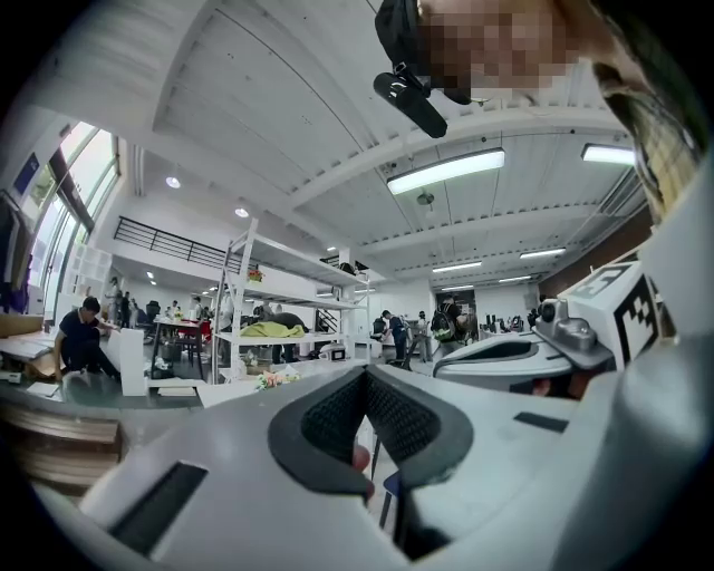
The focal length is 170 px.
Operator: Is it the case that the spot at pixel (x=392, y=183) is closer to the camera than the spot at pixel (x=339, y=278)? (Y/N)
Robot: Y
Operator: Find the distance between the spot at pixel (x=335, y=177) and the camera.
Robot: 1.7 m
Operator: Which is closest to the camera between the spot at pixel (x=347, y=146) and the spot at pixel (x=341, y=365)?
Robot: the spot at pixel (x=347, y=146)
